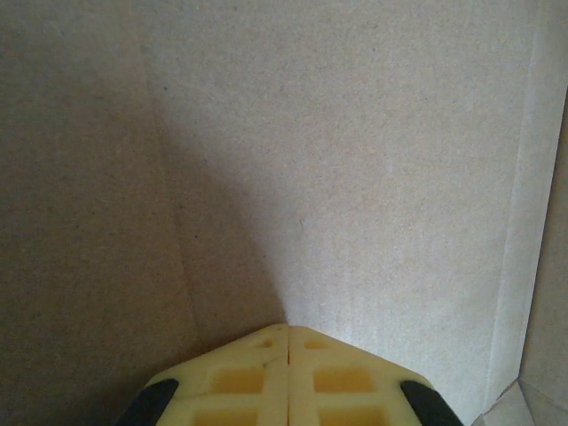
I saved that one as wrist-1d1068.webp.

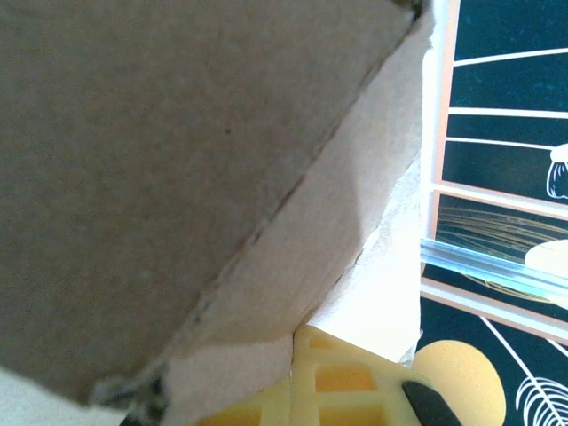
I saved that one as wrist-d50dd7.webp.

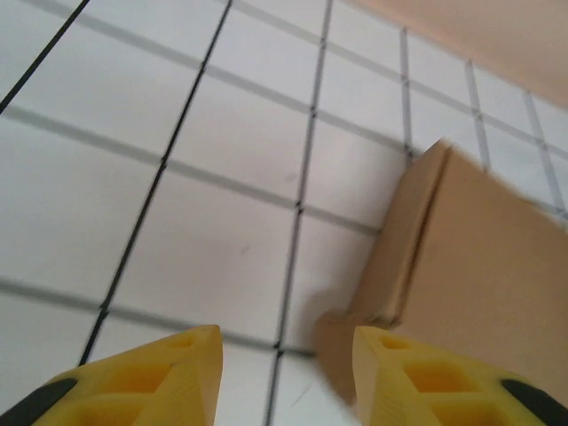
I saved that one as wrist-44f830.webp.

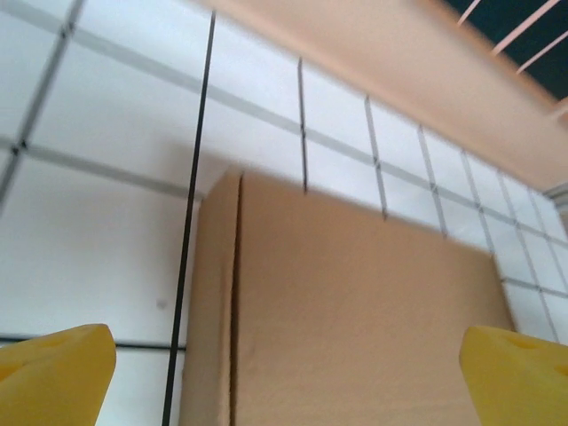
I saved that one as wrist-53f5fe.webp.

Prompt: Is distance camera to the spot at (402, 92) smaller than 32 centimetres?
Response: No

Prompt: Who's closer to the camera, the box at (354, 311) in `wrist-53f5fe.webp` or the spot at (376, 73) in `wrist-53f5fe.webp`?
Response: The box at (354, 311) in `wrist-53f5fe.webp`

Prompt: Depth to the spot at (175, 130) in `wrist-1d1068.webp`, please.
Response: Around 6.7 centimetres

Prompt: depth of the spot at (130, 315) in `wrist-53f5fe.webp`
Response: Around 19.2 centimetres

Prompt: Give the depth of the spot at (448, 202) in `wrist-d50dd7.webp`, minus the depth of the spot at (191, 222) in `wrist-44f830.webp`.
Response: 39.1 centimetres

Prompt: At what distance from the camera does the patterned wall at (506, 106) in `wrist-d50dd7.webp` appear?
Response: Around 38.4 centimetres

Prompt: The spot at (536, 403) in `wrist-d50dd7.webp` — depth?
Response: Around 62.9 centimetres

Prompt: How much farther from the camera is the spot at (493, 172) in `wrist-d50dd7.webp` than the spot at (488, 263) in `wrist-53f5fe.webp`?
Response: 16.3 centimetres

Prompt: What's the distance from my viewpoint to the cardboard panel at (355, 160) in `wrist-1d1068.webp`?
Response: Around 9.8 centimetres

